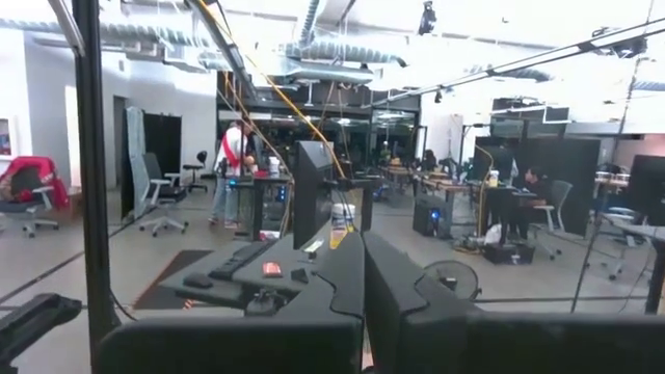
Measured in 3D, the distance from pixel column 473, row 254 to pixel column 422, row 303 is 16.0 ft.
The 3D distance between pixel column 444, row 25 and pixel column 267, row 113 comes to 9.2 ft.
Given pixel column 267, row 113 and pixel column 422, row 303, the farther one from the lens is pixel column 267, row 113.
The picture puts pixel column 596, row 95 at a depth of 15.3 ft.
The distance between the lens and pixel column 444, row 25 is 13.8 ft.
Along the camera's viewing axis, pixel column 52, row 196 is 14.0 ft out.
